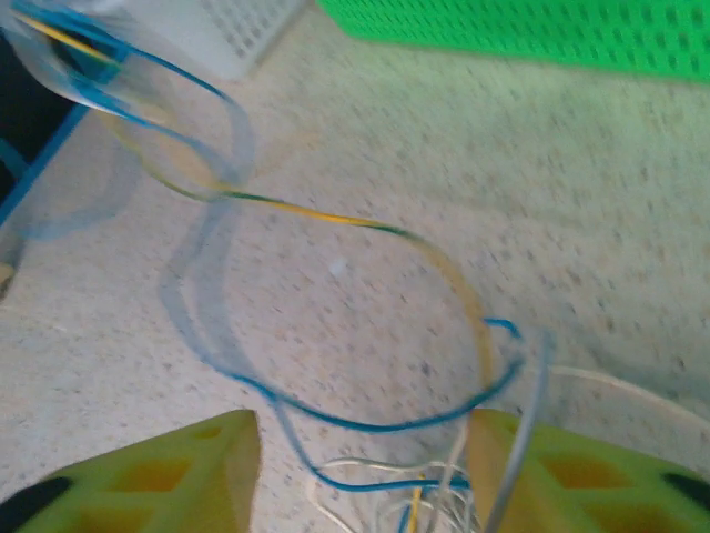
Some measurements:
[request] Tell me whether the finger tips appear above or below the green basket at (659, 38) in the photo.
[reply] The finger tips appear below the green basket at (659, 38) in the photo.
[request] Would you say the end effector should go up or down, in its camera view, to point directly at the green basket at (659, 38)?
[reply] I'd say up.
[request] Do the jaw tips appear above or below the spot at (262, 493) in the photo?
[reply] The jaw tips appear above the spot at (262, 493) in the photo.
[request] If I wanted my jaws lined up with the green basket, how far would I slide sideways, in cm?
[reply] It comes to 10.8 cm to the right.
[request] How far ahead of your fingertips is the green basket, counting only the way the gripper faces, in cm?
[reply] About 10.9 cm along the axis.
